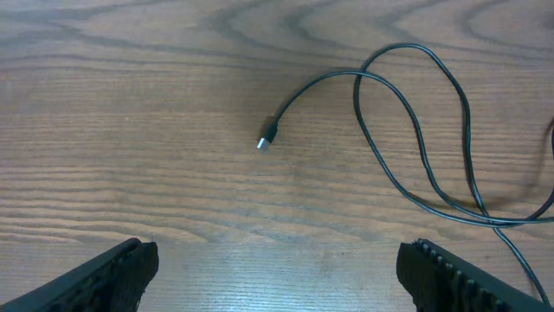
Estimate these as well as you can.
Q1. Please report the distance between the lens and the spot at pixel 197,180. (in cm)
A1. 30.8

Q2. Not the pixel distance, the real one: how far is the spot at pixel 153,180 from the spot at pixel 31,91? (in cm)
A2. 18.9

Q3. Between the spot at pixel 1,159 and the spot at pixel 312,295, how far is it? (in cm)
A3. 37.9

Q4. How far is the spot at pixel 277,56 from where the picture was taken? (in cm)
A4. 33.1

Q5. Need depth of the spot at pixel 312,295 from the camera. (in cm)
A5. 28.5

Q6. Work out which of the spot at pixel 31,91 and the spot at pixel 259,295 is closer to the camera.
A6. spot at pixel 259,295

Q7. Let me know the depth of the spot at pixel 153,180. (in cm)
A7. 30.9

